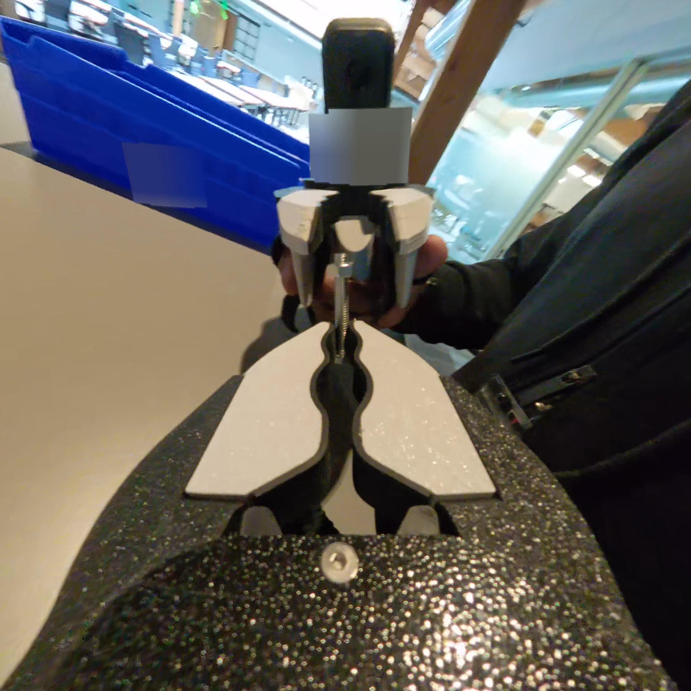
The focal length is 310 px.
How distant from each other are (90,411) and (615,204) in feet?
1.202

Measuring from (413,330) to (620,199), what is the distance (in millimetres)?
194

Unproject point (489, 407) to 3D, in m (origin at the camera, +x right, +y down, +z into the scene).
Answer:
(0.110, 0.048, 0.237)

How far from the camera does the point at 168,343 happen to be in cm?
21.6

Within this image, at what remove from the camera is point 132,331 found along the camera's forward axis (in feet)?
0.691

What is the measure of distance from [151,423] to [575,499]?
0.230 m

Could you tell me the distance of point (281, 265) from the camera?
222 mm

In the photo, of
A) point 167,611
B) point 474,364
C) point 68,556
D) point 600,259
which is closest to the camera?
point 167,611

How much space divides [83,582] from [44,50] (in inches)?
17.39

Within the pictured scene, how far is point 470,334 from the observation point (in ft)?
1.186

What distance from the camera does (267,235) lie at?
395mm

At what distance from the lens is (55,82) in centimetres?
29.6

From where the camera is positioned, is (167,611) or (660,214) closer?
(167,611)

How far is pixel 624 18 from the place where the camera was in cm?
240.0

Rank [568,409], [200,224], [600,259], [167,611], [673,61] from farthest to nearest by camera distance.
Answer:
[673,61] → [200,224] → [600,259] → [568,409] → [167,611]

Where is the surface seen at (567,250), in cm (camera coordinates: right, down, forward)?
(19.0, -8.1, 26.9)

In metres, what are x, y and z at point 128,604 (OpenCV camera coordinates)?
(-0.032, 0.038, 0.044)

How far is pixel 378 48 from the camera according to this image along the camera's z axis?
18.8 centimetres

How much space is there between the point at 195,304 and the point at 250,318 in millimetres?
45

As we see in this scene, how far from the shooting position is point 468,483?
0.066 metres

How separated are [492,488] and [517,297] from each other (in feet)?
1.193

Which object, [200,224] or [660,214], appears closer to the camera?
[660,214]
